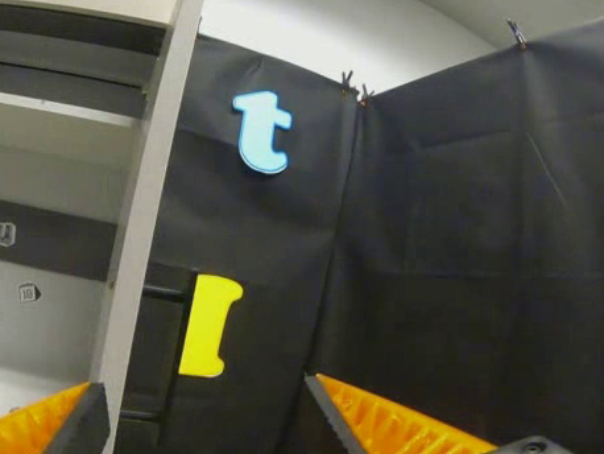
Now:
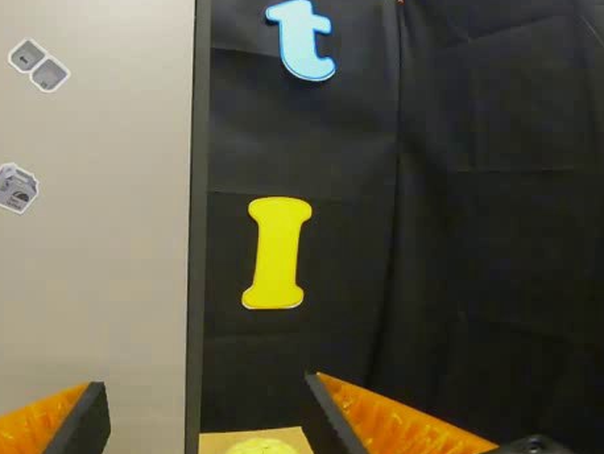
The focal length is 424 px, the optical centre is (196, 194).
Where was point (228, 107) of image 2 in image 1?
[181, 186]
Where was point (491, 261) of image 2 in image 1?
[407, 352]
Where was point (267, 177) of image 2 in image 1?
[205, 256]
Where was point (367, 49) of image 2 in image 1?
[321, 148]
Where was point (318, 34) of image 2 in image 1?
[277, 129]
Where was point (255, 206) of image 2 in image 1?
[190, 281]
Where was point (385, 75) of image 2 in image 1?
[333, 175]
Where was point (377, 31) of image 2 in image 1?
[334, 131]
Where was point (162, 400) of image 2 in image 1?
hidden
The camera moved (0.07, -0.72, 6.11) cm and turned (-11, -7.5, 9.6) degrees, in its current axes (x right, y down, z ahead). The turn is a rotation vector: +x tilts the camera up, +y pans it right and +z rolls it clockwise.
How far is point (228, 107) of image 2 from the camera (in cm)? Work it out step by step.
In image 1: (181, 186)
Lens distortion: too large to triangulate
Depth ≈ 103.1 cm
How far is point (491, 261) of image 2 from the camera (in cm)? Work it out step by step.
In image 1: (407, 352)
Lens distortion: too large to triangulate
Depth ≈ 79.3 cm
